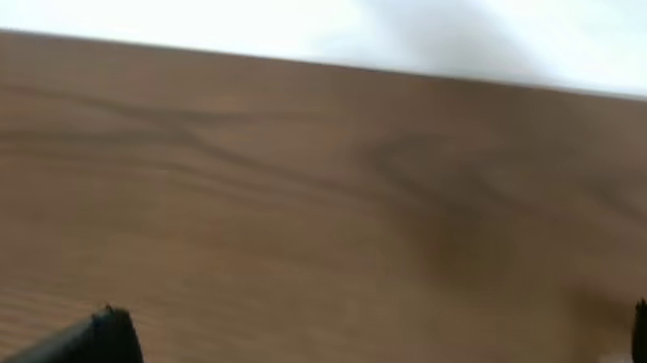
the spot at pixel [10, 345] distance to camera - 450 millimeters.
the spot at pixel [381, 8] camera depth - 450 millimeters.
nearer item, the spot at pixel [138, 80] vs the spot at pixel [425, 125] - The spot at pixel [425, 125].
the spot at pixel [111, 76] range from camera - 582 millimeters.
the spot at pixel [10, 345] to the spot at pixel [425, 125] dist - 387 millimeters.
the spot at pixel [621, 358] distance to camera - 366 millimeters.
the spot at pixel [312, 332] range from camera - 415 millimeters.
